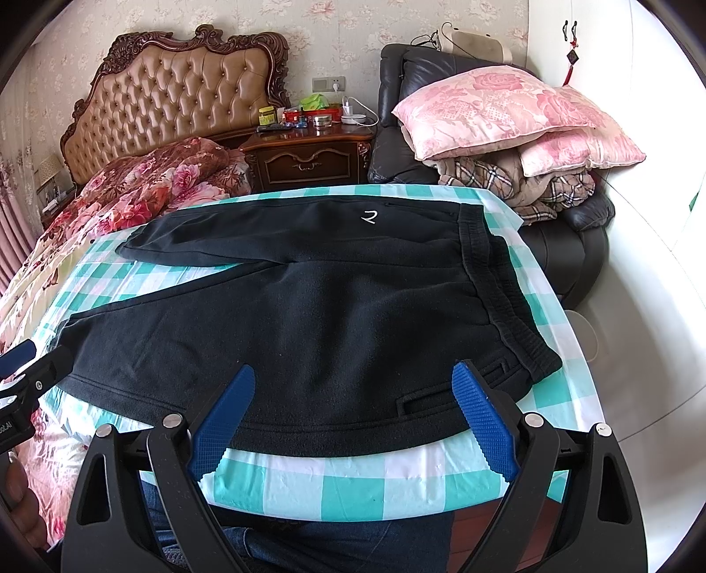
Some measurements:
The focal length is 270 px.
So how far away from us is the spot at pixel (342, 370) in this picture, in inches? 10.9 inches.
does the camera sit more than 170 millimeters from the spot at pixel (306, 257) yes
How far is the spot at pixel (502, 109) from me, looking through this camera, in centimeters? Roughly 52.5 centimeters from the viewpoint.
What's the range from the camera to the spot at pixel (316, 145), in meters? The depth is 1.005 meters.
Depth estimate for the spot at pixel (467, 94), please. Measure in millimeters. Roughly 578 millimeters.
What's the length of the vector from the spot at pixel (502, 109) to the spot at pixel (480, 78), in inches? I'd say 7.3 inches.
